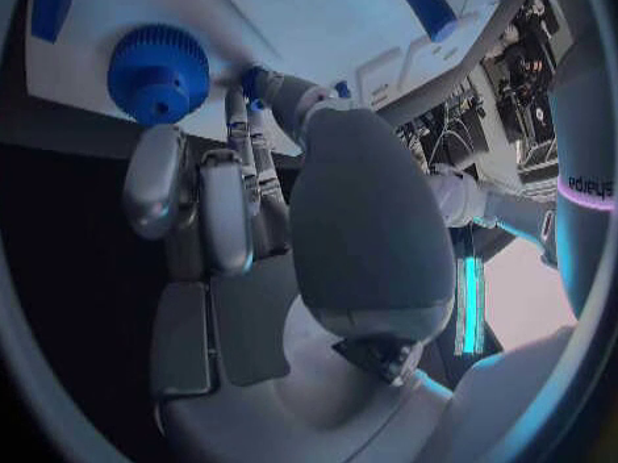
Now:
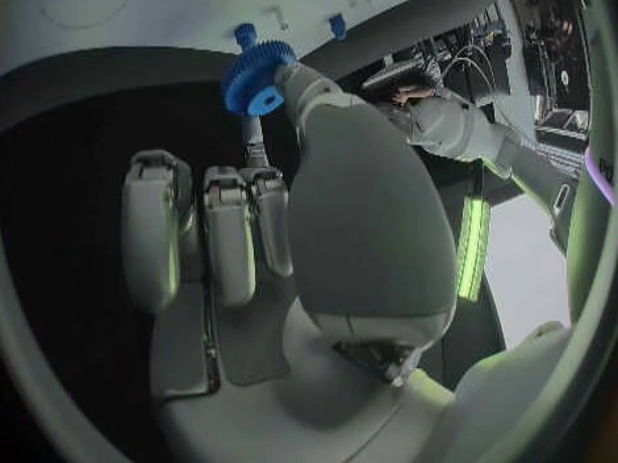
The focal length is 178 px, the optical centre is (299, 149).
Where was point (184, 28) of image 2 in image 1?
[226, 130]
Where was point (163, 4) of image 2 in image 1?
[218, 111]
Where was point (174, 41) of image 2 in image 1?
[214, 138]
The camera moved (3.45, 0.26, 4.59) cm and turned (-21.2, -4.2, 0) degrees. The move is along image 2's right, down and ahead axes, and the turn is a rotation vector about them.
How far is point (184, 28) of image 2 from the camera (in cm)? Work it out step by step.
Match in image 1: (226, 130)
Lens distortion: too large to triangulate
Estimated depth ≈ 12.2 cm
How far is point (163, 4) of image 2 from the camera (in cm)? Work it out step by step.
Match in image 1: (218, 111)
Lens distortion: too large to triangulate
Estimated depth ≈ 8.9 cm
